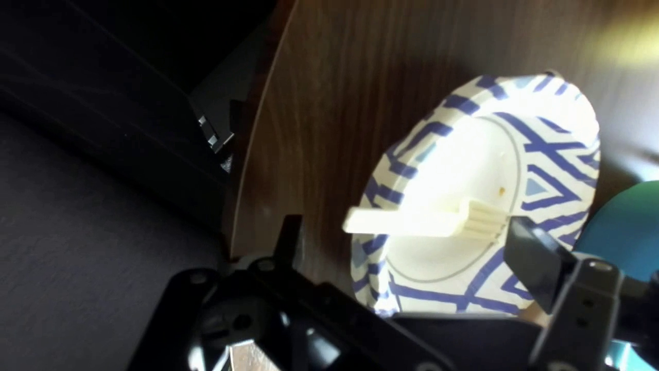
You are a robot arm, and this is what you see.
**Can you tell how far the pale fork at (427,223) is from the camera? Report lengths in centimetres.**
Approximately 16.2 centimetres

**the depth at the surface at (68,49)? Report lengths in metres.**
Approximately 0.926 metres

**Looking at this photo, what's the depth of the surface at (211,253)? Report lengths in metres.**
Approximately 1.024 metres

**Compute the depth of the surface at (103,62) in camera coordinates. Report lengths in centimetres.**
Approximately 96.5 centimetres

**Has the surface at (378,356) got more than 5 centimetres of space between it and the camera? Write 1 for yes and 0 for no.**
1

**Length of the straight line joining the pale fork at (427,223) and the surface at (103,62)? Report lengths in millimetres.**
Approximately 1071 millimetres

